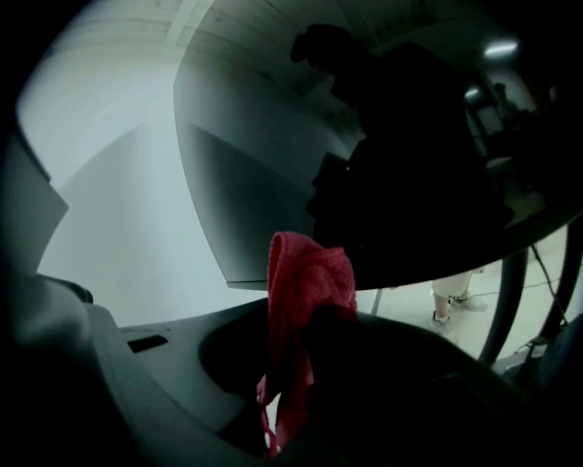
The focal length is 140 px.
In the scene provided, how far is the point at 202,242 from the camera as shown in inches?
14.16

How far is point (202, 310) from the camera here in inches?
11.91

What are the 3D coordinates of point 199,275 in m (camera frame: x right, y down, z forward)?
(-0.255, 0.121, 0.328)

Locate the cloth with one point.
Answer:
[305,274]

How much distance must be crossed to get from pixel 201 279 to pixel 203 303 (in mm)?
65

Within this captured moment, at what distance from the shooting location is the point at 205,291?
32.5cm

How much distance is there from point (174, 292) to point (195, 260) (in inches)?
4.02

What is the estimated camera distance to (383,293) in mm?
1215

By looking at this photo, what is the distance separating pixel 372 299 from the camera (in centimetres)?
108.1

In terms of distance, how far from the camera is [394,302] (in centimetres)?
102.0

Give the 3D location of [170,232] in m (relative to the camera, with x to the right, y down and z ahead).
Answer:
(-0.331, 0.001, 0.303)

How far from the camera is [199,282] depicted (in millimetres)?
324

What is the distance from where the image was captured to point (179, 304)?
0.882 ft
